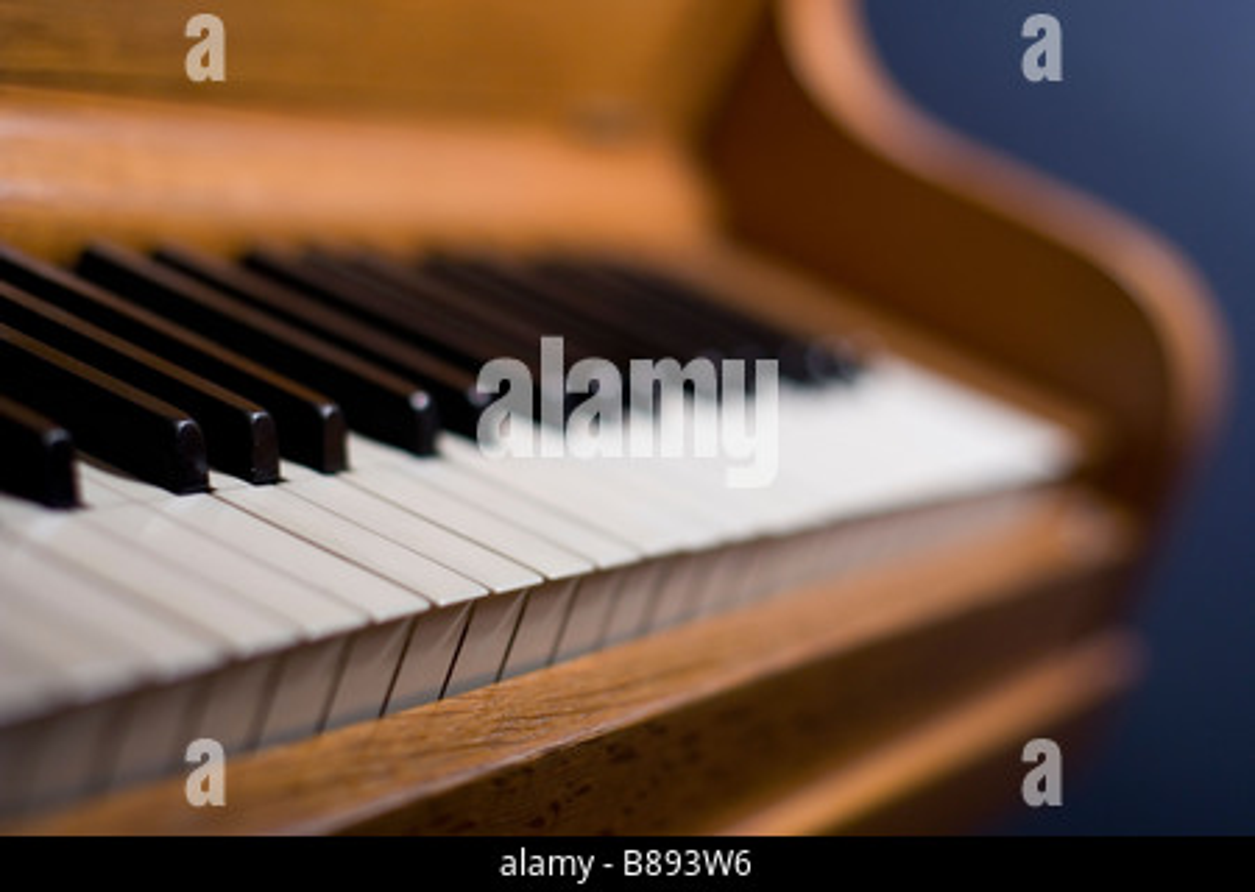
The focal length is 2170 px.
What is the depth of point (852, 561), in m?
0.44
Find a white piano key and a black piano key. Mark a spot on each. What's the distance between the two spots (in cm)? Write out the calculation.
White piano key: pixel (230, 570), depth ≈ 30.5 cm
Black piano key: pixel (274, 344), depth ≈ 38.2 cm
Offset across the image ≈ 3.6 cm
Depth offset = 38.2 − 30.5 = 7.7 cm
Total distance = √(offset across the image² + depth offset²) = √(3.6² + 7.7²) = 8.5 cm
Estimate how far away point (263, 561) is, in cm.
31.1
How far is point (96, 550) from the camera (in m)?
0.30
